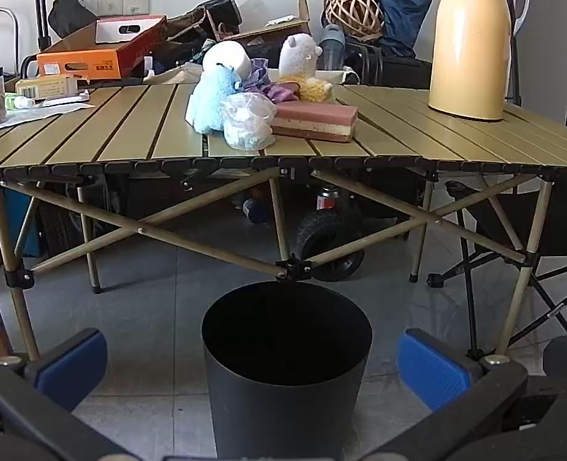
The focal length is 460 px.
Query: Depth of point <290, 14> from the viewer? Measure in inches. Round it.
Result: Somewhere near 56 in.
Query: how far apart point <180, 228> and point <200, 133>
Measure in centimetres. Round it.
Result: Around 90 cm, point to point.
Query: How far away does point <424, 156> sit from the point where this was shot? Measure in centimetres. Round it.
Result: 51 cm or so.
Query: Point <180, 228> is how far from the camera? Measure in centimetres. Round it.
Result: Its depth is about 142 cm.
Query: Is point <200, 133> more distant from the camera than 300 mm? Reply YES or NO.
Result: YES.
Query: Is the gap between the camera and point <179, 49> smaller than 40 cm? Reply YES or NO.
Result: NO.
